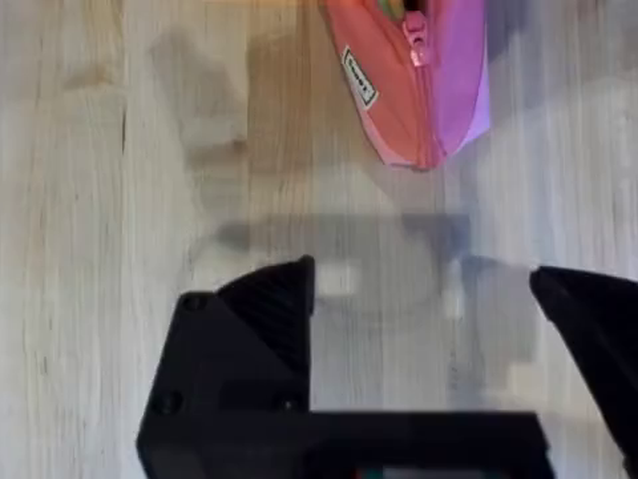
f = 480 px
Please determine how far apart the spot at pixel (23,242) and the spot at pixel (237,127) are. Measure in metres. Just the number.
0.176
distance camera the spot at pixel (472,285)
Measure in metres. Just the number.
0.329
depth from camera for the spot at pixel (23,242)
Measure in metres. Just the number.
0.348
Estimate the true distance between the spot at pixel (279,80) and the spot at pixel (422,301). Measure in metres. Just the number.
0.184
